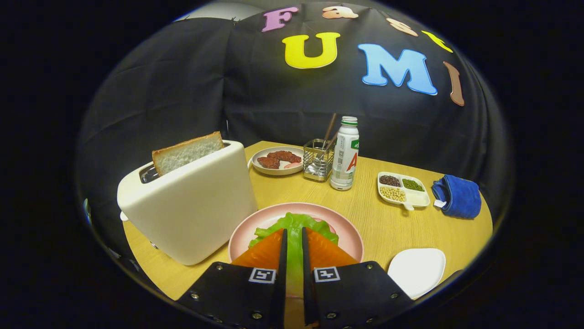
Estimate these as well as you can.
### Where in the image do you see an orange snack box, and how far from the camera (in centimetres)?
No orange snack box visible.

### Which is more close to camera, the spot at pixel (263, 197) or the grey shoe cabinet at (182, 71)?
Not in frame.

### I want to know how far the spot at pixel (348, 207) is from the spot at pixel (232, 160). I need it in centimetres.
Approximately 27.4 centimetres.

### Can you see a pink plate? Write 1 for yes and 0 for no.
1

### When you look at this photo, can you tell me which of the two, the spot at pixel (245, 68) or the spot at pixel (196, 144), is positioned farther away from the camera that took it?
The spot at pixel (245, 68).

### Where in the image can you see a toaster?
(191, 201)

